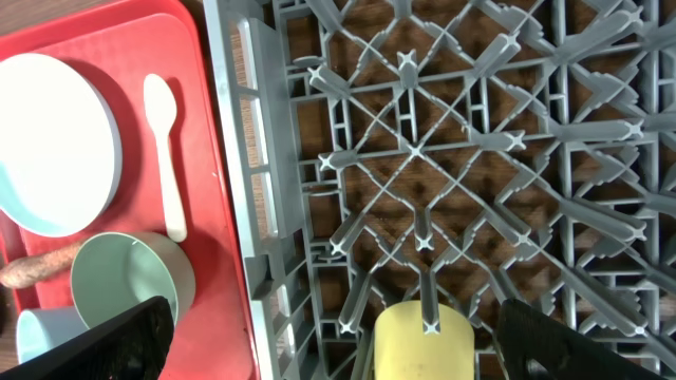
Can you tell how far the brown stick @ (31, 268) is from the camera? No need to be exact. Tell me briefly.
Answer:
0.38 m or so.
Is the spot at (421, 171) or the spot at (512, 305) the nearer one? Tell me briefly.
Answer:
The spot at (512, 305) sits closer.
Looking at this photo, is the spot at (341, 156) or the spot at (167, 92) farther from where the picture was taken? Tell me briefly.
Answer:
The spot at (167, 92) is deeper.
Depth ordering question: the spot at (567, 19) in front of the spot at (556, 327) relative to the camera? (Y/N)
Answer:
N.
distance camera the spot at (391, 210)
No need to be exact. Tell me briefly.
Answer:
The spot at (391, 210) sits about 0.29 m away.
